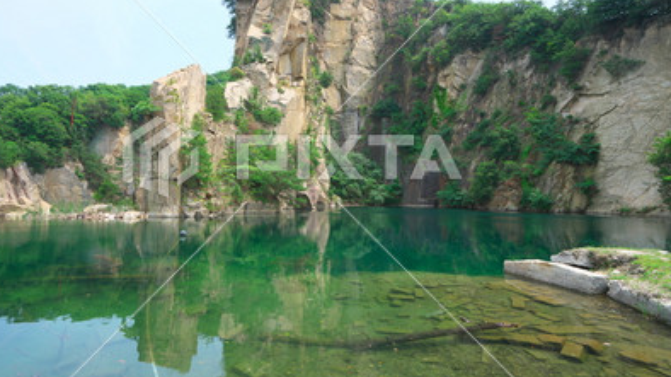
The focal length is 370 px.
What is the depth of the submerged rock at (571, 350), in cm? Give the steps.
Opposite edges: (561, 346), (584, 354)
Physical size ≈ 25.6 cm
Size in the image = √((584 − 561)² + (354 − 346)²) = 24 px
Distance = focal length × physical size ÷ size in the image = 370 × 25.6 ÷ 24 = 394.7 cm
